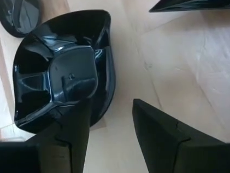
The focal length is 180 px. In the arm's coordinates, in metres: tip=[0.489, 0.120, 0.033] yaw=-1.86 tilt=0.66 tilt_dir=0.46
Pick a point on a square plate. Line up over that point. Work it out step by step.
Square plate: at (61, 74)
Going straight down, the gripper lands at: (125, 104)
Error right in the picture ~ -0.035 m
Error up in the picture ~ 0.021 m
Picture right, in the arm's axes = (cos(yaw), sin(yaw)) = (cos(-1.86), sin(-1.86)) = (-0.285, -0.958)
Picture up, in the arm's axes = (-sin(yaw), cos(yaw)) = (0.958, -0.285)
Move = error right * picture right + error up * picture up = -0.035 * (-0.285, -0.958) + 0.021 * (0.958, -0.285) = (0.030, 0.028) m
Target = tip + move = (0.489, 0.120) + (0.030, 0.028) = (0.519, 0.148) m
Distance to move = sqrt(0.030**2 + 0.028**2) = 0.041 m
Lined up to begin with (within 0.02 m)? 0.041 >= 0.02, so no
